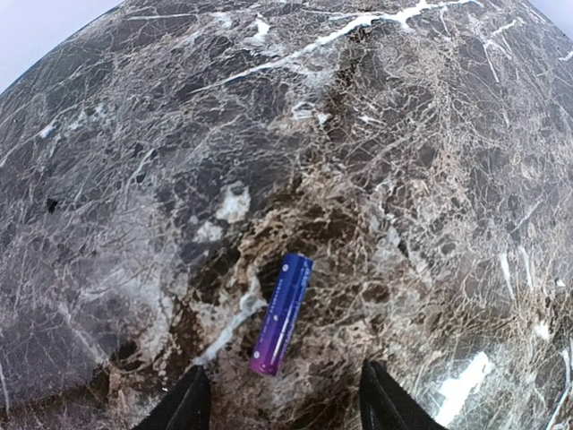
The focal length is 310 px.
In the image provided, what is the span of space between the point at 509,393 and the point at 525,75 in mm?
223

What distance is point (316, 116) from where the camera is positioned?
0.134 m

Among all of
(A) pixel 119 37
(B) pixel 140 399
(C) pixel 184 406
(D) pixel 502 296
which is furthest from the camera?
(A) pixel 119 37

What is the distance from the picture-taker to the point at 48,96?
0.131m

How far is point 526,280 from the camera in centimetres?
11.6

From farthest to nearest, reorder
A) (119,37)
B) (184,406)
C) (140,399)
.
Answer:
(119,37) > (140,399) > (184,406)

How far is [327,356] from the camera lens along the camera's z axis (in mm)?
102

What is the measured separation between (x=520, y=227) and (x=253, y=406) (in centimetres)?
15.0

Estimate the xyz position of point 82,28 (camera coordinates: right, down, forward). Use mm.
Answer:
(-132, -127, 151)

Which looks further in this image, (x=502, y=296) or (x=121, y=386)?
(x=502, y=296)

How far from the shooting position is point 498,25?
0.190 metres

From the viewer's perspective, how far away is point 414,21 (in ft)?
0.558

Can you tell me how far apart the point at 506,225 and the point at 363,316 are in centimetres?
9.0

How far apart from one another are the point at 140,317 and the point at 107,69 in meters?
0.131

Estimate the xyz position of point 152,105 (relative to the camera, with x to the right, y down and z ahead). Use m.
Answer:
(-0.060, -0.053, 0.131)

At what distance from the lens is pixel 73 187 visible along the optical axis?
0.378 ft

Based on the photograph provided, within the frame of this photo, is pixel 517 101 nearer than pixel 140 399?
No

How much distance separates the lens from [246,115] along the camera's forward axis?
0.433 feet

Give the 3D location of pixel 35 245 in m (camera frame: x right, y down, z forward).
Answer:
(-0.107, 0.013, 0.106)

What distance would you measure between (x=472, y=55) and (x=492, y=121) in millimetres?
60

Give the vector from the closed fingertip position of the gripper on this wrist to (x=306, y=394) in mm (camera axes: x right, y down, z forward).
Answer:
(7, 10, 5)

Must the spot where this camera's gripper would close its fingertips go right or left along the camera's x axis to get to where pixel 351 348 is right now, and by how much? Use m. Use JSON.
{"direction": "right", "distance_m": 0.024}

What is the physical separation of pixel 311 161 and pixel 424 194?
53 mm

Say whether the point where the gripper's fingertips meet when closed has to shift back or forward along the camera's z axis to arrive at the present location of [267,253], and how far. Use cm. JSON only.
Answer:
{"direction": "forward", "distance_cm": 2.1}

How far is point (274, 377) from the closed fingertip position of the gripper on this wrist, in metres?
0.008

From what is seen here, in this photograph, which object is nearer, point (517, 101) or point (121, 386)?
point (121, 386)

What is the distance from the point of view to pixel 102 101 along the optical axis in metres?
0.131
